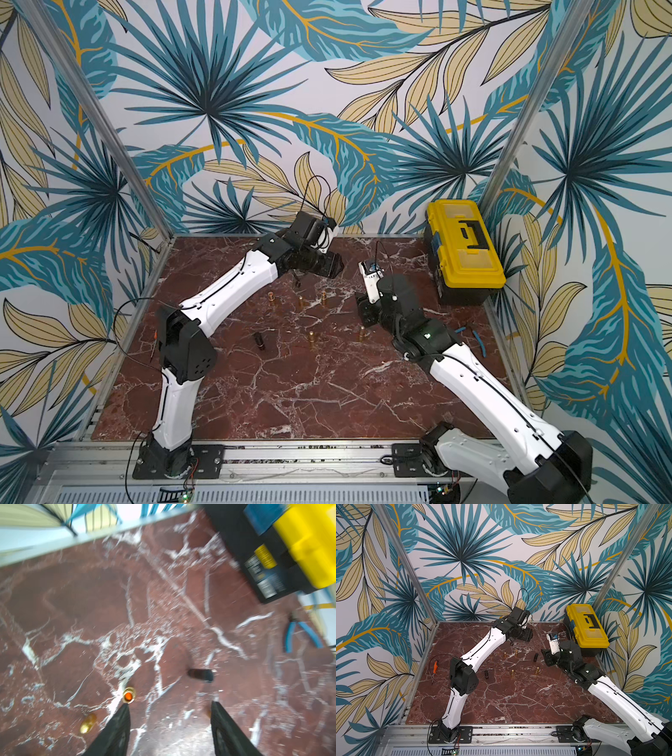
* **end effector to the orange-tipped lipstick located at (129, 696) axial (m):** 0.09
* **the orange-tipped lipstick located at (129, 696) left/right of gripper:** left
